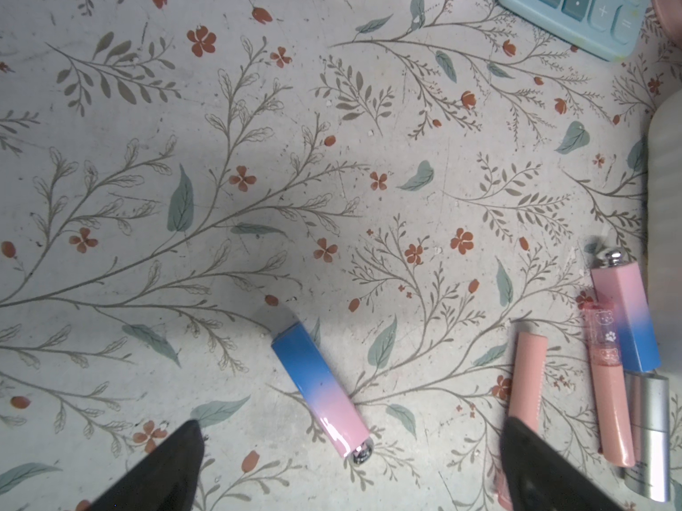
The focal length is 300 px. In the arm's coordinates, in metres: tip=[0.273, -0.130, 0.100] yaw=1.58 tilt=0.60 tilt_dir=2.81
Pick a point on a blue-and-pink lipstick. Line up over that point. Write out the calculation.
Blue-and-pink lipstick: pixel (320, 390)
Going straight down, the gripper lands at: (322, 378)
Offset right in the image ≈ -0.001 m
Offset up in the image ≈ -0.006 m
Image right, in the arm's axes = (cos(yaw), sin(yaw)) = (cos(1.58), sin(1.58)) = (-0.009, 1.000)
Image up, in the arm's axes = (-sin(yaw), cos(yaw)) = (-1.000, -0.009)
Move = offset right × image right + offset up × image up = -0.001 × (-0.009, 1.000) + (-0.006) × (-1.000, -0.009) = (0.006, -0.001) m
New position = tip + move = (0.273, -0.130) + (0.006, -0.001) = (0.279, -0.131) m
Length of the move = √(0.006² + (-0.001)²) = 0.006 m
Lined up before moving (within 0.02 m)? 0.006 < 0.02, so yes
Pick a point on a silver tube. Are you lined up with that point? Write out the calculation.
Silver tube: pixel (648, 440)
Going straight down, the gripper lands at: (322, 378)
Offset right in the image ≈ 0.225 m
Offset up in the image ≈ -0.054 m
Image right, in the arm's axes = (cos(yaw), sin(yaw)) = (cos(1.58), sin(1.58)) = (-0.009, 1.000)
Image up, in the arm's axes = (-sin(yaw), cos(yaw)) = (-1.000, -0.009)
Move = offset right × image right + offset up × image up = 0.225 × (-0.009, 1.000) + (-0.054) × (-1.000, -0.009) = (0.052, 0.225) m
New position = tip + move = (0.273, -0.130) + (0.052, 0.225) = (0.325, 0.095) m
Length of the move = √(0.052² + 0.225²) = 0.231 m
Lined up (within 0.02 m)? 0.231 ≥ 0.02, so no
